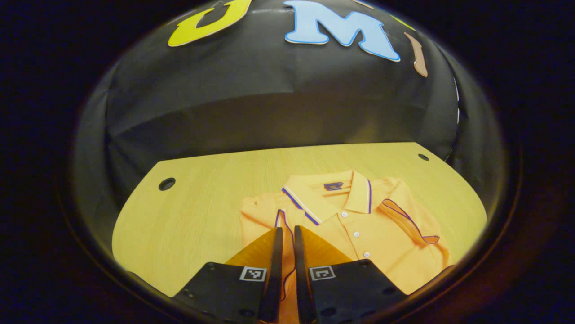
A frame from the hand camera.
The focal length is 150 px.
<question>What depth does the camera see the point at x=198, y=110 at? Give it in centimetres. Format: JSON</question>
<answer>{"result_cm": 32.9}</answer>
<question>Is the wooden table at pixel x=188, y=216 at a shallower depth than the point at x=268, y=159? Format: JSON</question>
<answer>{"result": true}</answer>
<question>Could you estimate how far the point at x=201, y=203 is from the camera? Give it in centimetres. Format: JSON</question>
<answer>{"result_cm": 23.5}</answer>
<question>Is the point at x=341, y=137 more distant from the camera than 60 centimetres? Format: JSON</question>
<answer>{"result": false}</answer>
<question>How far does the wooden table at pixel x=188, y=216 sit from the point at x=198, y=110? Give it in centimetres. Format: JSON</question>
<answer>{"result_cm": 32.6}</answer>
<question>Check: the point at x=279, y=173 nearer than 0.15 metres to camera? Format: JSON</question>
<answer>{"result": false}</answer>
